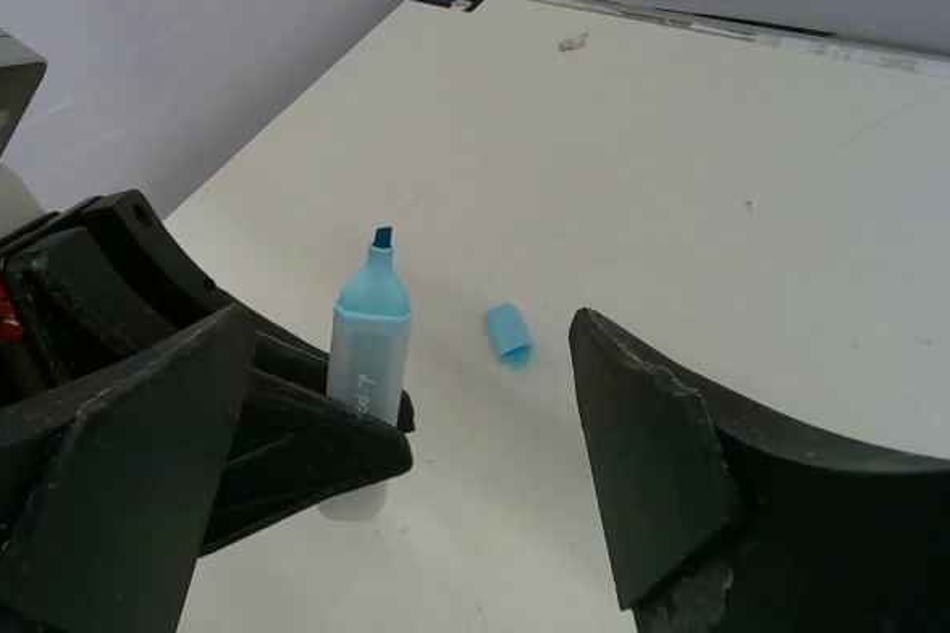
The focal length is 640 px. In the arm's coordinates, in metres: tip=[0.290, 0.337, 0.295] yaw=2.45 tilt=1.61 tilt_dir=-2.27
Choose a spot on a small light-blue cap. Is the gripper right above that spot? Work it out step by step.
Small light-blue cap: at (506, 326)
Spot straight below the gripper: (590, 601)
Offset right in the image ≈ -0.029 m
Offset up in the image ≈ 0.170 m
Image right, in the arm's axes = (cos(yaw), sin(yaw)) = (cos(2.45), sin(2.45)) = (-0.770, 0.638)
Image up, in the arm's axes = (-sin(yaw), cos(yaw)) = (-0.638, -0.770)
Move = offset right × image right + offset up × image up = -0.029 × (-0.770, 0.638) + 0.170 × (-0.638, -0.770) = (-0.086, -0.149) m
New position = tip + move = (0.290, 0.337) + (-0.086, -0.149) = (0.204, 0.188) m
Length of the move = √((-0.086)² + (-0.149)²) = 0.172 m
Lined up (within 0.02 m)? 0.172 ≥ 0.02, so no
